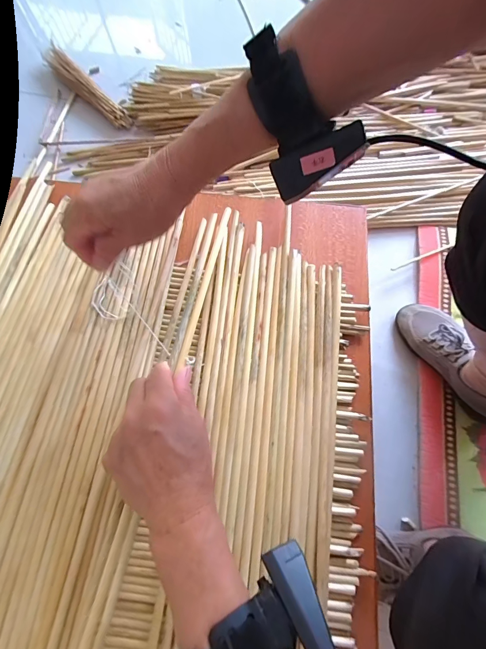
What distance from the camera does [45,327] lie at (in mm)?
376

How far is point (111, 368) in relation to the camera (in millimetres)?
365

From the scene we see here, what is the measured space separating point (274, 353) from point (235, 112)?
227 mm

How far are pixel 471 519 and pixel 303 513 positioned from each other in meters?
0.385

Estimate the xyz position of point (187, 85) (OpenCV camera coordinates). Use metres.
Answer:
(-0.128, -0.550, 0.766)

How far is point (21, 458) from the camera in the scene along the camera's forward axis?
1.090 feet

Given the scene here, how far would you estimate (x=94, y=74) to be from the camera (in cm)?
83.3

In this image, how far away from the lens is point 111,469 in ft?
0.880

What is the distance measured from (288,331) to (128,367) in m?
0.181

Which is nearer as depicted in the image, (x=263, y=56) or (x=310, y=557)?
(x=263, y=56)

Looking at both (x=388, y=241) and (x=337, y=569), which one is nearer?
(x=337, y=569)

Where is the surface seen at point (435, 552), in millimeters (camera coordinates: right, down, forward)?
(154, 182, 266)

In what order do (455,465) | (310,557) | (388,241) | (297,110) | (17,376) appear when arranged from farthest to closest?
(388,241) → (455,465) → (17,376) → (310,557) → (297,110)

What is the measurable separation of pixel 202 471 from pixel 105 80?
3.231 feet

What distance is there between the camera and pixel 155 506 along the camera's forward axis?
0.247m

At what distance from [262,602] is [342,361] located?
0.233 meters

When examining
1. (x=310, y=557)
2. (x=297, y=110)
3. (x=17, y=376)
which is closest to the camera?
(x=297, y=110)

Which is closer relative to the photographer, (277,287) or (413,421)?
(277,287)

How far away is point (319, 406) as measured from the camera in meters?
0.344

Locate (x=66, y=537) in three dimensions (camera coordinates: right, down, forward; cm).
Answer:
(-16.5, 19.9, 31.2)

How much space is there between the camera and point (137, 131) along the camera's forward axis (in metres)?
0.776

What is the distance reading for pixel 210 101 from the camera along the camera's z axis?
2.457ft

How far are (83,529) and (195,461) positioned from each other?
15.3 cm
